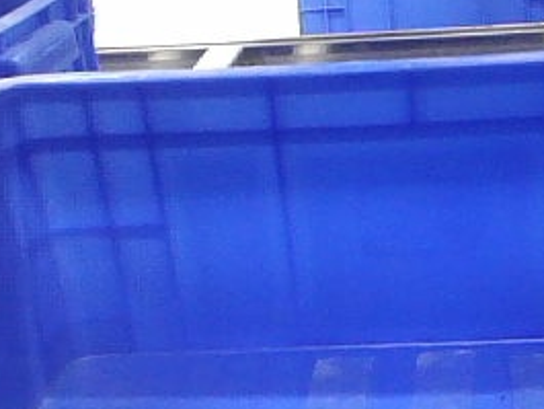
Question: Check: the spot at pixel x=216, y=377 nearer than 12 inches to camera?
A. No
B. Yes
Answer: A

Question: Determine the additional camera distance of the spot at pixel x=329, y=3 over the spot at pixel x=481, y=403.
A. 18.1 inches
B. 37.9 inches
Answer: B

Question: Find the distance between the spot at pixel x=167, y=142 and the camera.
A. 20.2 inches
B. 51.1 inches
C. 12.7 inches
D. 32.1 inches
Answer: A

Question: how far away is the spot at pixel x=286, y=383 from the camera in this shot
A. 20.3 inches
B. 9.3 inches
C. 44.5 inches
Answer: A

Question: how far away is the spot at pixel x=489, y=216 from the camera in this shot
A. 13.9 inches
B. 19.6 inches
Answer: B

